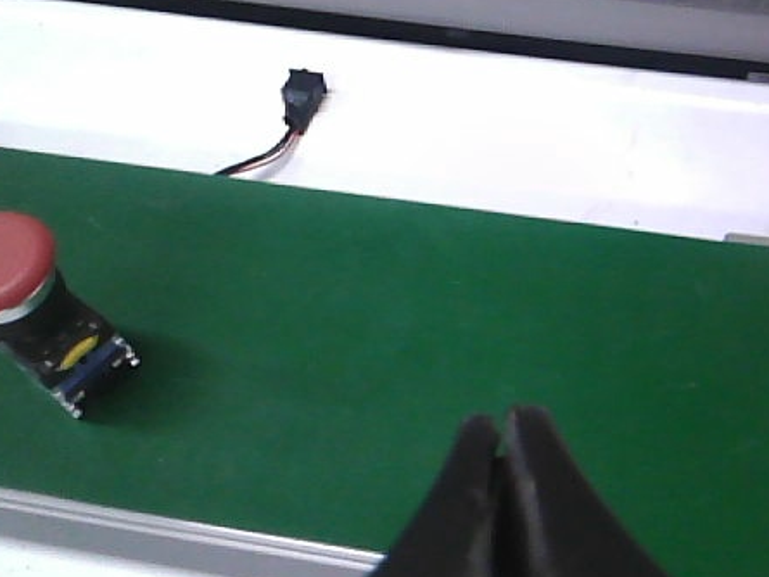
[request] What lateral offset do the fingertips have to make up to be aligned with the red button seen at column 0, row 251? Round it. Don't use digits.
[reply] left by fifteen centimetres
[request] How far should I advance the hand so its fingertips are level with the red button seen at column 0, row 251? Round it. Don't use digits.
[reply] fourteen centimetres
